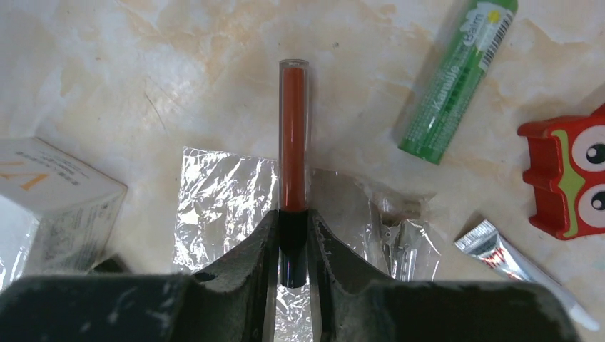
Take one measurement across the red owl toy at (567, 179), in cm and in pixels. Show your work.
Actual size ≈ 4.9 cm
Opposite edges: (560, 117), (574, 238)
Size in pixels = √((574 − 560)² + (238 − 117)²) = 122 px
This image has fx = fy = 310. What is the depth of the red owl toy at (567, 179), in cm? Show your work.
Distance from the camera = focal length × actual size / size in pixels = 310 × 4.9 / 122 = 12.5 cm
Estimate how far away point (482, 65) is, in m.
0.116
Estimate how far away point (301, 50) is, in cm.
13.9
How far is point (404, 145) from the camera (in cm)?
12.9
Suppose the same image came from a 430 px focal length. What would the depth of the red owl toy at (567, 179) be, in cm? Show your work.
Distance from the camera = focal length × actual size / size in pixels = 430 × 4.9 / 122 = 17.3 cm
